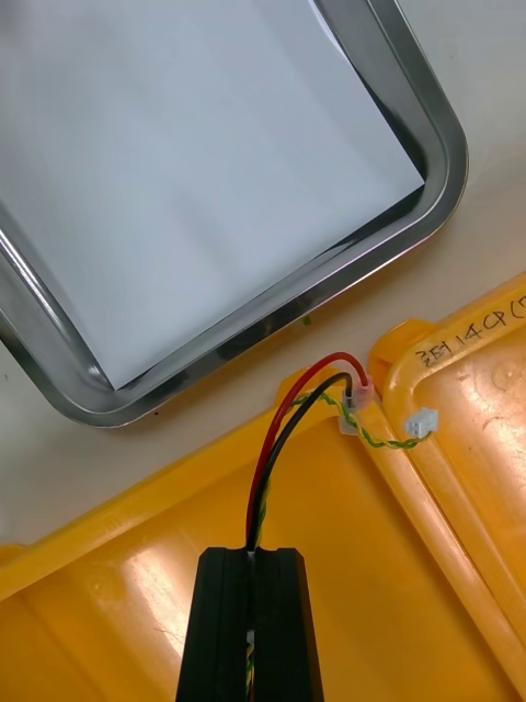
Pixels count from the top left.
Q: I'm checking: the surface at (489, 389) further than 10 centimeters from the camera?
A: Yes
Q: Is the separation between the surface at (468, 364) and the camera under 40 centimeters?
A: Yes
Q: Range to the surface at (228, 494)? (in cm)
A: About 28.2 centimeters
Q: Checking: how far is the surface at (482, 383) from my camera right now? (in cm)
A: About 25.8 centimeters
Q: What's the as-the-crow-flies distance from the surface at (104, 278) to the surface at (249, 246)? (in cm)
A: About 8.8 centimeters
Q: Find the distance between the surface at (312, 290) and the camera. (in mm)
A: About 223 millimeters
